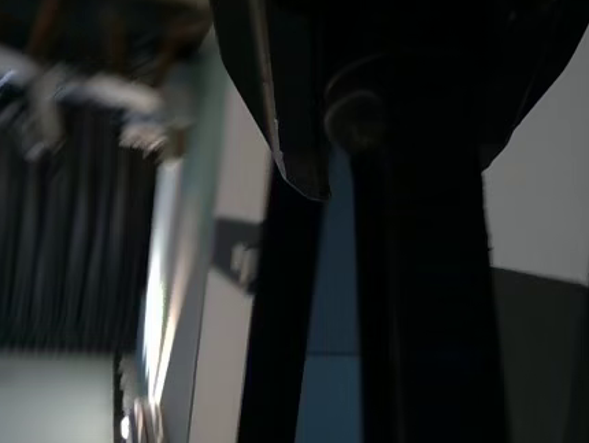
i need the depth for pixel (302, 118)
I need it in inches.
2.9 in
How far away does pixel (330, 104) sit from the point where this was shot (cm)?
6.5 cm
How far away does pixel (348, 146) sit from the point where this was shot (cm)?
6.4 cm
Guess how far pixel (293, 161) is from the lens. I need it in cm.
8.1 cm
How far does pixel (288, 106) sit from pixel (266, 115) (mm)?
5 mm
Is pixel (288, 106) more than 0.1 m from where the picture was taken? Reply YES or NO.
NO
